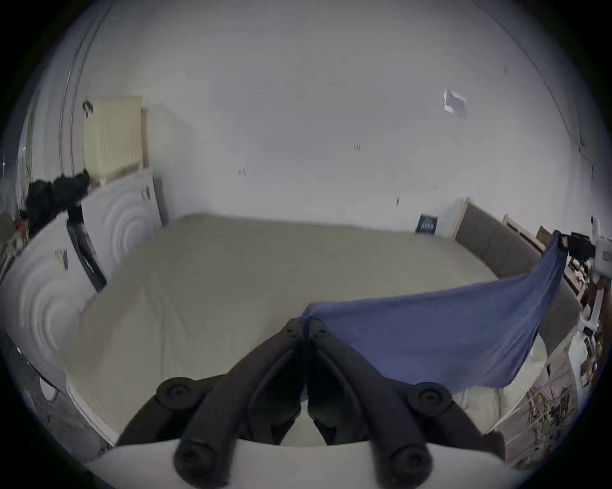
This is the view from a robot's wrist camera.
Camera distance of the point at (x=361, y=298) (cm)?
57.7 centimeters or so.

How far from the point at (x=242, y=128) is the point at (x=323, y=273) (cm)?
My estimate is 87.0 centimeters.

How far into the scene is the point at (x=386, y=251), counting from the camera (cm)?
The camera is 85.7 centimeters from the point at (x=386, y=251).

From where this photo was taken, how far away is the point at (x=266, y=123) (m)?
Looks like 0.813 meters.

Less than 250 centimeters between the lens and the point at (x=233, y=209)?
yep

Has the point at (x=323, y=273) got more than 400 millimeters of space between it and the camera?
yep

